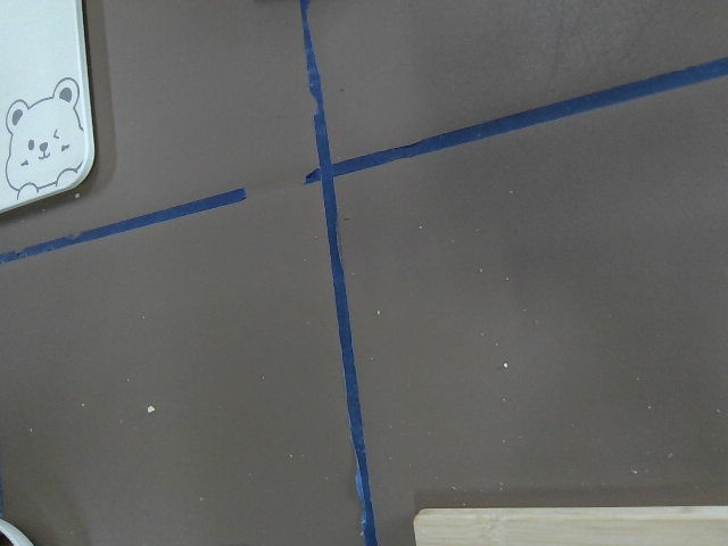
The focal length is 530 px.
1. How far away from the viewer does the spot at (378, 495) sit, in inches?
Looks like 14.2 in.
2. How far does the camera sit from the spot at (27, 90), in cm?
About 52.0 cm.
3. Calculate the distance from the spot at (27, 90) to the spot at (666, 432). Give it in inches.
About 24.2 in, straight-line.
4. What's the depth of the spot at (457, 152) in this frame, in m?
Close to 0.350 m.
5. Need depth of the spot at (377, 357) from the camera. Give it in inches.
Around 14.4 in.
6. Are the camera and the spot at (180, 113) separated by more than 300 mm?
yes
